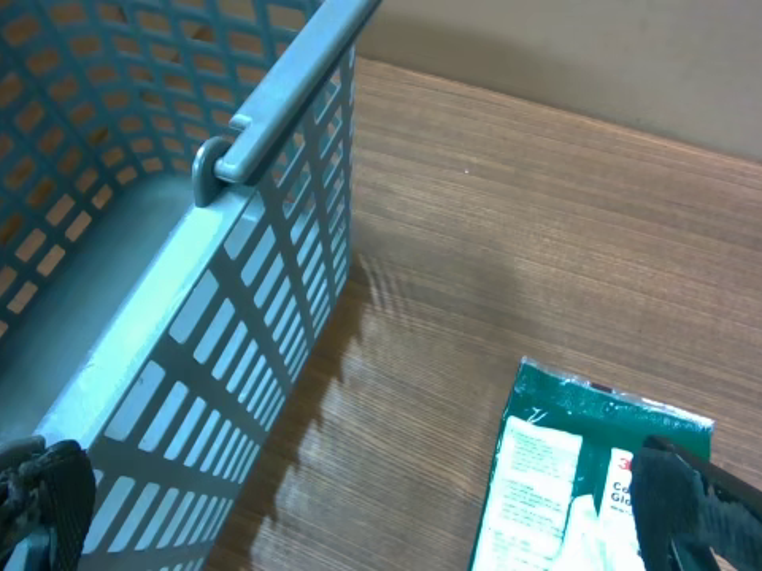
1. Robot, how far forward along the approach axis is the basket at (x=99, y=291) from your fingertips (centimetres)? Just the number.
30.3
2. Is it a move to the right to line the TCP up with the basket?
No.
3. How long is a straight line from the fingertips to the green packet (centimetres)? Just the number.
31.5
